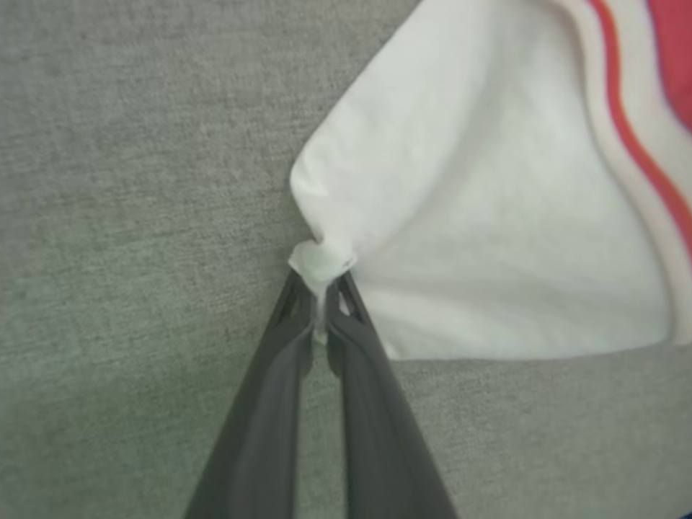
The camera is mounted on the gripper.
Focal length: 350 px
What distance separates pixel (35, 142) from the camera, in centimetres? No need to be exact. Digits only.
7

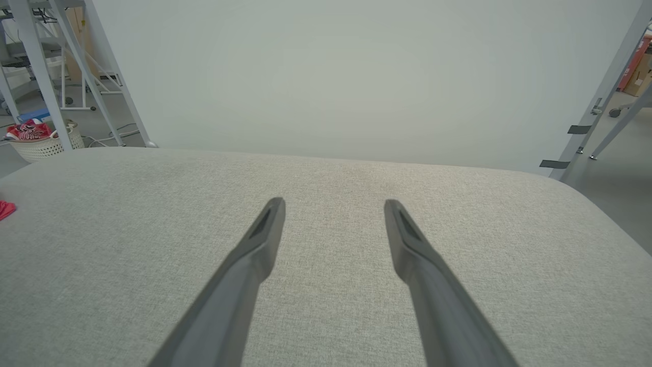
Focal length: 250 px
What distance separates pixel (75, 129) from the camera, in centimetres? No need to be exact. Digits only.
123

